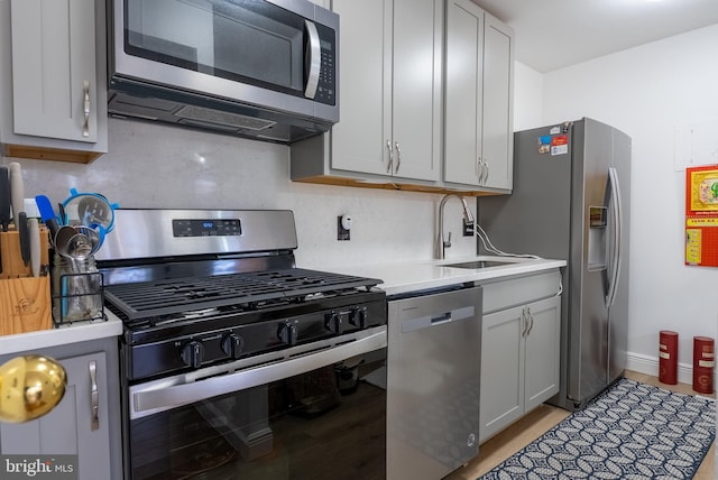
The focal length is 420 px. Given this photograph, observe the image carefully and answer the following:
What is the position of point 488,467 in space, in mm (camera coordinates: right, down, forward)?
(605, 1061, 1944)

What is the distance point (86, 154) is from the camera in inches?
49.5

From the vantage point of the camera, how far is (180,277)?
1.49 m

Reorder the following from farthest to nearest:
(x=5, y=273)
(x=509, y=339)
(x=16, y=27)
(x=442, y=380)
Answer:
(x=509, y=339), (x=442, y=380), (x=16, y=27), (x=5, y=273)

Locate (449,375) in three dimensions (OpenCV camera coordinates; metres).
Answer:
(0.37, 0.56, 1.73)

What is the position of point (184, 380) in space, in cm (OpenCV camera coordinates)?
(-41, 33, 98)

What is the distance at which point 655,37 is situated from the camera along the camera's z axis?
116 inches

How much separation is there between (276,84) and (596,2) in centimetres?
216

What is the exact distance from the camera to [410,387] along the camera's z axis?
1563 millimetres

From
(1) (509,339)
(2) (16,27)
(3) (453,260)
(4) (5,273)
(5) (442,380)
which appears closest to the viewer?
(4) (5,273)

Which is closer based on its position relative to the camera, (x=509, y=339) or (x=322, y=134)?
(x=322, y=134)

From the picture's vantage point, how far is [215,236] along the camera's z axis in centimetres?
158

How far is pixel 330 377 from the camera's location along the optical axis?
1278mm

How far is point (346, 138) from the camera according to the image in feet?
5.74

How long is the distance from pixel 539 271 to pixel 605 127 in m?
1.07

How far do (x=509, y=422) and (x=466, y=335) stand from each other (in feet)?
2.27

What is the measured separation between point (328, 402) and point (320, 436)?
10 cm

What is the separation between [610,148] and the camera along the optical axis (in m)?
2.67

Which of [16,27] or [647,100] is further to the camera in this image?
[647,100]

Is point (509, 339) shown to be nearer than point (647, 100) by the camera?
Yes

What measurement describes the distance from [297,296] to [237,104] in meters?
0.67

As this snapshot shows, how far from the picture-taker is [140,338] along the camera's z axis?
918mm

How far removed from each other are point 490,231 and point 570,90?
152 centimetres
